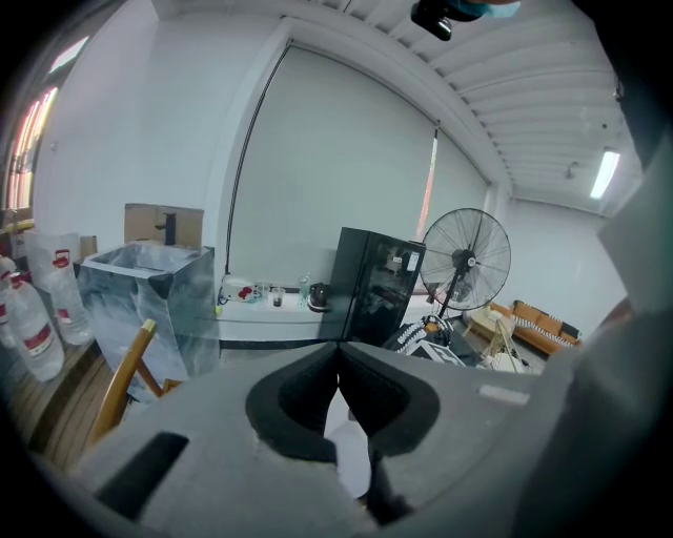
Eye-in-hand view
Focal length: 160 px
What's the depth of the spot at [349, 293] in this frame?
83.5 cm

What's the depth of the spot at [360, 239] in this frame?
79.9 cm

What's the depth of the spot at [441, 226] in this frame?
116.7 cm

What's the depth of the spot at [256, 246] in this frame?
109.0 cm

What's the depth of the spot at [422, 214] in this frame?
160.9 cm

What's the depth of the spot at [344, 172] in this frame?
116.9 cm

